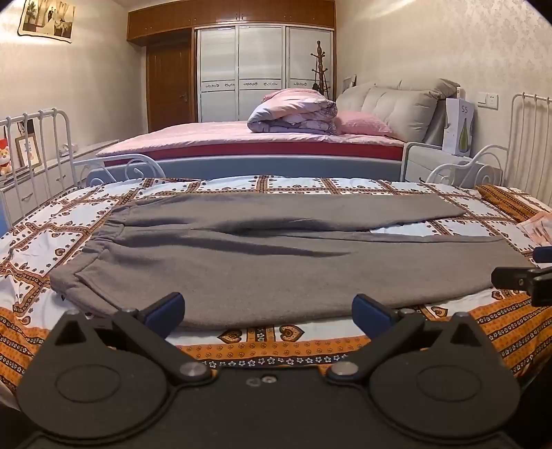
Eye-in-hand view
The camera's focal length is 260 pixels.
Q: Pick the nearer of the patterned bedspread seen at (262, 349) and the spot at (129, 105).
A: Closer: the patterned bedspread seen at (262, 349)
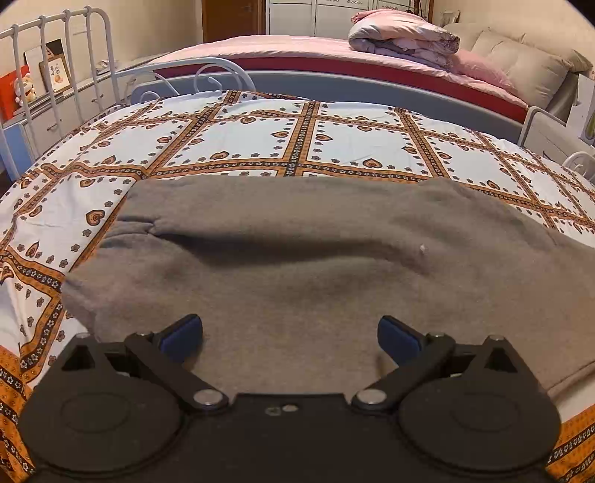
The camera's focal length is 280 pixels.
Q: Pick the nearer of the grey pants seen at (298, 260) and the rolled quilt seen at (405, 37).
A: Closer: the grey pants
